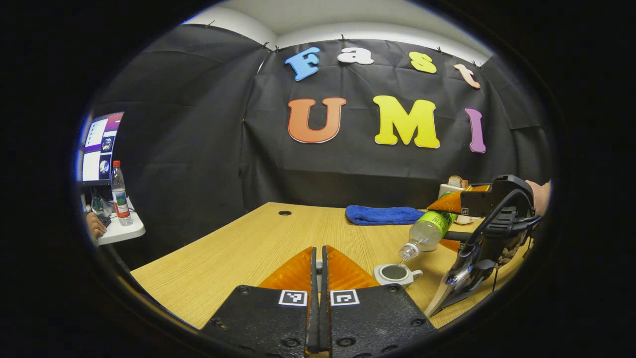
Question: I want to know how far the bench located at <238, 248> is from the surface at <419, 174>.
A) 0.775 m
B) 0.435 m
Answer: A

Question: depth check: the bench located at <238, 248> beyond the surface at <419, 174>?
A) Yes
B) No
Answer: B

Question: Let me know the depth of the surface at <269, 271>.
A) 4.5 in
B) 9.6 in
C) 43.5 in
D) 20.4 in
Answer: B

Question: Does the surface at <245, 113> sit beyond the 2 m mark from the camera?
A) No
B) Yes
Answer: A

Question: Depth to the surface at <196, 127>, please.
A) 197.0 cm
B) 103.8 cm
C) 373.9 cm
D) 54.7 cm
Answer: D

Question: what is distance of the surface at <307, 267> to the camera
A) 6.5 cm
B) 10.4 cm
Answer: B

